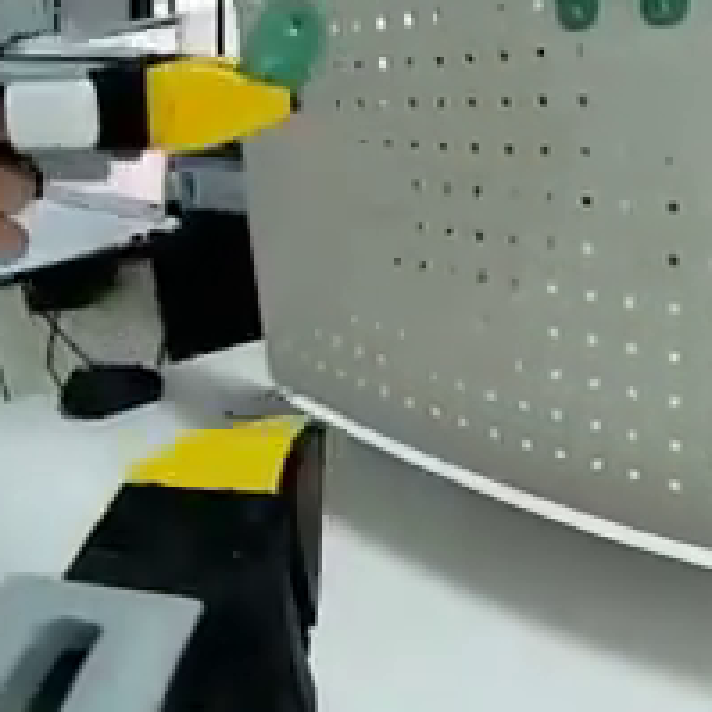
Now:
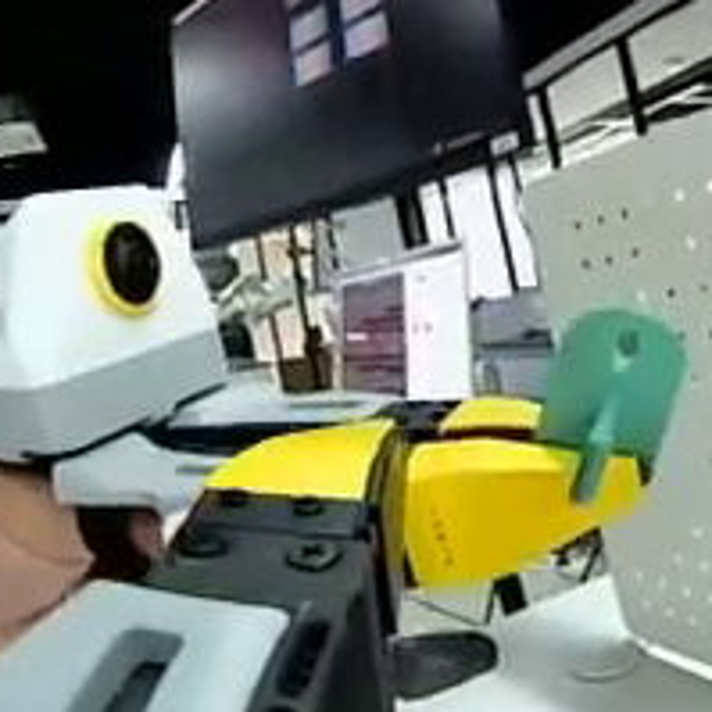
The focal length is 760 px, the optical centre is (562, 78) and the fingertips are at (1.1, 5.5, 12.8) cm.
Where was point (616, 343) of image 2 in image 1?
[290, 18]
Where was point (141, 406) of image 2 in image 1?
out of view
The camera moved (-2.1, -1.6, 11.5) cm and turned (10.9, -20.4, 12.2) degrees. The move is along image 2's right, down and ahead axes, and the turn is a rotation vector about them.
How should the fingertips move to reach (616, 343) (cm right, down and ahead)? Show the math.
In image 1: (290, 18)
Lens distortion: small
Without the rotation = (290, 18) rotated by (-10.9, 20.4, -12.2) degrees = (578, 191)
Shift in y = 191 - 343 = -152 px
Pixels from centre = 191 - 78 = 113 px
Depth = (focal length * move down - pixels from centre * move ahead) / shift = (760 * (-1.6) - 113 * 11.5) / (-152) = (-1216 - 1299.5) / (-152) = -2515.5 / (-152) = 16.5 cm
Right of the camera: about 1.2 cm
Down from the camera: about 6.1 cm
From the fingertips = (right, down, depth) - fingertips = (1.2, 6.1, 16.5) - (1.1, 5.5, 12.8) = (0.1, 0.6, 3.7) cm
Is that point where the fingertips would close? no
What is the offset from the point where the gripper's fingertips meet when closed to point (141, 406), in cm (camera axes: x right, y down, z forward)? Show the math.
In image 1: out of view, so can't triangulate
Depth by eye: about 16.4 cm
Right of the camera: about -11.1 cm
Down from the camera: about 8.7 cm
From the fingertips = (right, down, depth) - fingertips = (-11.1, 8.7, 16.4) - (1.1, 5.5, 12.8) = (-12.2, 3.2, 3.6) cm
Is that point where the fingertips would close? no
